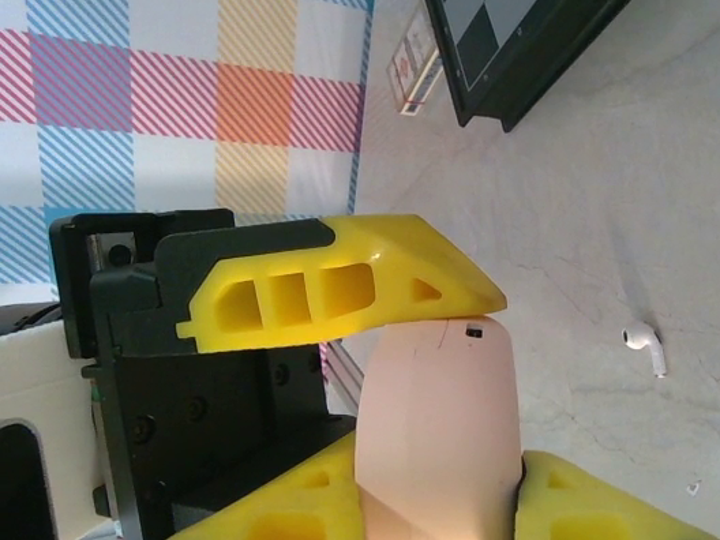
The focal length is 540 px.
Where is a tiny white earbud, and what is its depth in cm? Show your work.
Location: (641, 337)
Edge pixels: (630, 326), (666, 365)
Size in pixels = sqrt((666 - 630)^2 + (365 - 326)^2) = 53 px
Real size: about 2.8 cm
Depth = focal length * real size / size in pixels = 540 * 2.8 / 53 = 28.5 cm
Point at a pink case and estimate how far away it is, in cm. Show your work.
Location: (438, 453)
Edge pixels: (356, 454), (519, 445)
Size in pixels = sqrt((519 - 356)^2 + (454 - 445)^2) = 163 px
Real size: about 2.6 cm
Depth = focal length * real size / size in pixels = 540 * 2.6 / 163 = 8.6 cm
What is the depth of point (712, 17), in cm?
25.9
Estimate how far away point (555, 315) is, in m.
0.364
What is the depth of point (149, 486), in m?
0.124
